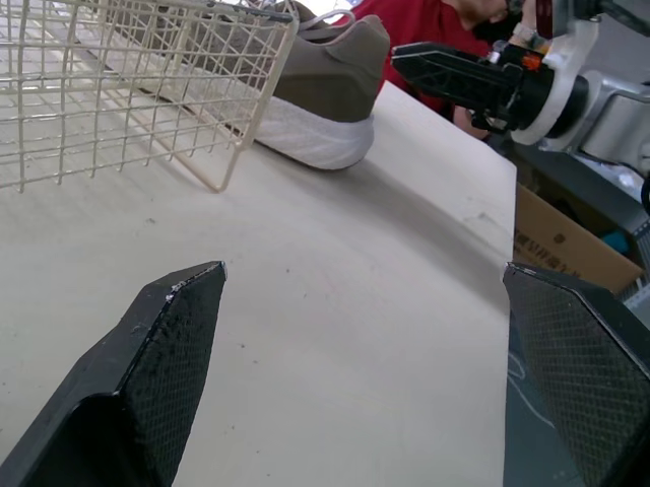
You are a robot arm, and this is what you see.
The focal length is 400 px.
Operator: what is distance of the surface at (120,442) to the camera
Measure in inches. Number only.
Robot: 2.3
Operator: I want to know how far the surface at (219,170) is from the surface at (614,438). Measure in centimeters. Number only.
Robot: 22.3
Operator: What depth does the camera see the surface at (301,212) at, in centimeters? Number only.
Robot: 25.2
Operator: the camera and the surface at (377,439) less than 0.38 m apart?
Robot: Yes
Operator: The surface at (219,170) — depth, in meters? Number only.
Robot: 0.242
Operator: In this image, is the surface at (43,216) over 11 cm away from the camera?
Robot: Yes
